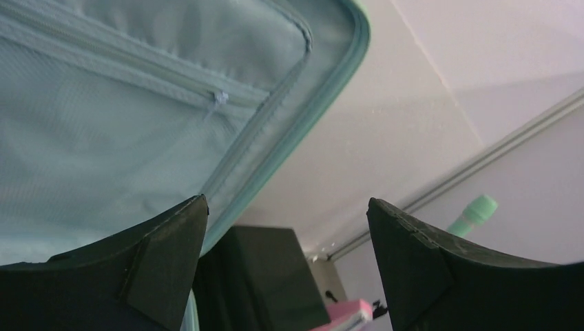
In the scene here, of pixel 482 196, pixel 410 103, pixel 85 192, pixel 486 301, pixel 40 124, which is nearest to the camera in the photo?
pixel 486 301

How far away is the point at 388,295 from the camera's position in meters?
0.119

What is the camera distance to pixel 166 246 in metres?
0.100

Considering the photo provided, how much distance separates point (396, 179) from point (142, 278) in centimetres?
75.7

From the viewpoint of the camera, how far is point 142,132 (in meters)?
0.282

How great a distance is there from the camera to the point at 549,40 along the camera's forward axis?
0.551 meters

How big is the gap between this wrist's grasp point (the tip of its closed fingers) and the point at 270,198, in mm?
510

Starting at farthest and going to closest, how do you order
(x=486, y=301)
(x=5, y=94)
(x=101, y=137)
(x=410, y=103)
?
(x=410, y=103) > (x=101, y=137) > (x=5, y=94) > (x=486, y=301)

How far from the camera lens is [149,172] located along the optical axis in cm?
32.2

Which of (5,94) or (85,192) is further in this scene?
(85,192)

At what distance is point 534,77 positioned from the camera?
2.052 feet

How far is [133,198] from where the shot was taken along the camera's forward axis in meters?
0.341

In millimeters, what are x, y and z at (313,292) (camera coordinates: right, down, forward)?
(39, 232, 545)

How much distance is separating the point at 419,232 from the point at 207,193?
0.316m

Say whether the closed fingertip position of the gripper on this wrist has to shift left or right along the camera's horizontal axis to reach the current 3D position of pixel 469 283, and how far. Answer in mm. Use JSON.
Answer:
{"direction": "right", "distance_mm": 42}

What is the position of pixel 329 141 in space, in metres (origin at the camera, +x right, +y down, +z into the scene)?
(0.072, -0.049, 0.574)

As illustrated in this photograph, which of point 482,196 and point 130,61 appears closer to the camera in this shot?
point 130,61

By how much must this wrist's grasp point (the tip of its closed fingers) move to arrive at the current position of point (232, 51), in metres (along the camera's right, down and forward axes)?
(-0.047, -0.115, 0.100)

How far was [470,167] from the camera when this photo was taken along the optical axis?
0.839 m

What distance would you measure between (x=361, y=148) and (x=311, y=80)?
0.357 meters

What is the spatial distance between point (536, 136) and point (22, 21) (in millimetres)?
1016

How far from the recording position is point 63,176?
289 millimetres

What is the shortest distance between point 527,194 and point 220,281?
0.779 meters

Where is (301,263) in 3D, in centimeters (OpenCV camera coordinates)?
(1.8, 18.6, 57.2)

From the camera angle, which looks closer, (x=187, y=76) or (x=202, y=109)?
(x=187, y=76)

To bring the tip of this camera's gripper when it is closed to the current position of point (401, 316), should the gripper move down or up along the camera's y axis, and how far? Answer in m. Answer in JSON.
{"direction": "down", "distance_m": 0.035}

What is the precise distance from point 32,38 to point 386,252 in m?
0.261
